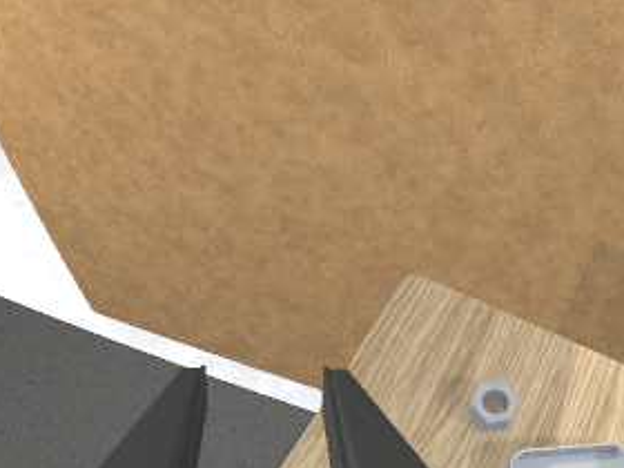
The distance separating pixel column 440, row 466 and the nut at column 498, row 395 is roughly 84 mm.
Comparing pixel column 248, row 41 and the nut at column 498, row 395, the more distant object is pixel column 248, row 41.
Pixel column 567, row 322 is at a depth of 811 mm.
The 3D distance between pixel column 475, row 134 and pixel column 304, row 212 comes to 299 mm.
The camera is separated from pixel column 132, row 206 by 1025 mm.
The distance between the lens and pixel column 304, row 212 is 868 mm.
Measured from the camera, the farther of pixel column 475, row 134 and pixel column 59, row 163 is pixel column 59, row 163.
In this image, the depth of pixel column 440, row 466 is roughly 482 mm.
